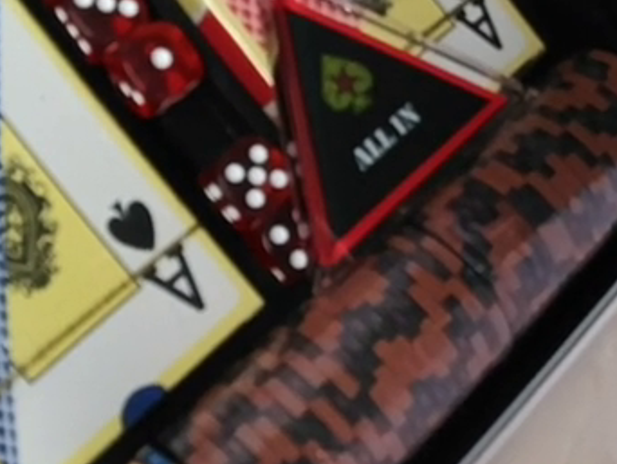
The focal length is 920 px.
**Question:** From the camera, how far is the surface at column 605, row 47?
**Answer:** ~8.7 inches.

**Question:** From the camera, how far is the surface at column 502, row 412?
**Answer:** ~7.8 inches.

**Question:** From the camera, how far is the surface at column 534, row 139?
**Answer:** ~7.9 inches.

**Question:** From the camera, how far is the surface at column 601, row 177?
**Answer:** ~7.9 inches.

